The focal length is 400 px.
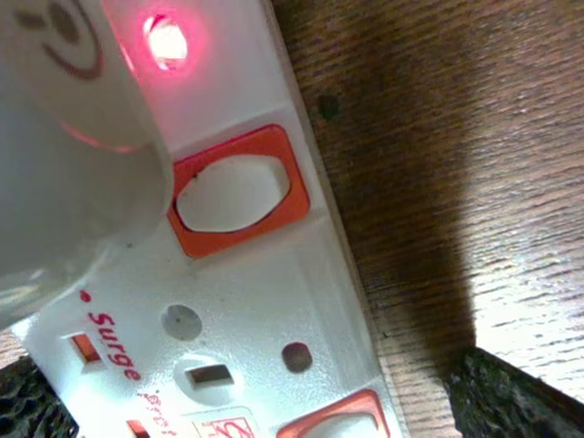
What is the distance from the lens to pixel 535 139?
3.05 inches

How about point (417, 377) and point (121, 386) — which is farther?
point (417, 377)

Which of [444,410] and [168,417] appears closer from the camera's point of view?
[168,417]

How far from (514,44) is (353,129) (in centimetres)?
3.1

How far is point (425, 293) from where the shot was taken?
9.2cm

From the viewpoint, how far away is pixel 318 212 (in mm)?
66

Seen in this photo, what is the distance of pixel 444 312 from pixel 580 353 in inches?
1.33

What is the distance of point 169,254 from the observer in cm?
6.3

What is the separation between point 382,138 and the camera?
0.079 m

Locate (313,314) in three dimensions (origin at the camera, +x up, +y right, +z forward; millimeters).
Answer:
(-17, 4, 70)

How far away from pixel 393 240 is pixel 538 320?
3.9 centimetres

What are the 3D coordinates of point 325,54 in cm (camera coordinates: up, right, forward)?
(3.1, 0.6, 7.4)

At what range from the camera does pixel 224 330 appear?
2.70 inches

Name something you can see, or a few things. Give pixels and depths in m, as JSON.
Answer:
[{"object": "strip", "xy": [286, 419], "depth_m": 0.076}, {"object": "red-framed switch", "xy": [237, 194], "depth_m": 0.060}, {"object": "red light", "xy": [167, 39], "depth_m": 0.053}]

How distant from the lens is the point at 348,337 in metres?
0.073

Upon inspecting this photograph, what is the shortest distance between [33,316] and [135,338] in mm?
20

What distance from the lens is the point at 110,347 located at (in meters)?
0.072
